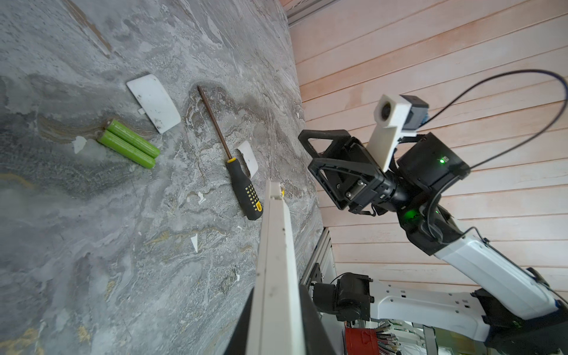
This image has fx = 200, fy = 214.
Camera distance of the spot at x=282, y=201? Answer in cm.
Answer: 12.2 centimeters
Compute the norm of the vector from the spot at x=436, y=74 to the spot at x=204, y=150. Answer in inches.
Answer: 27.4 inches
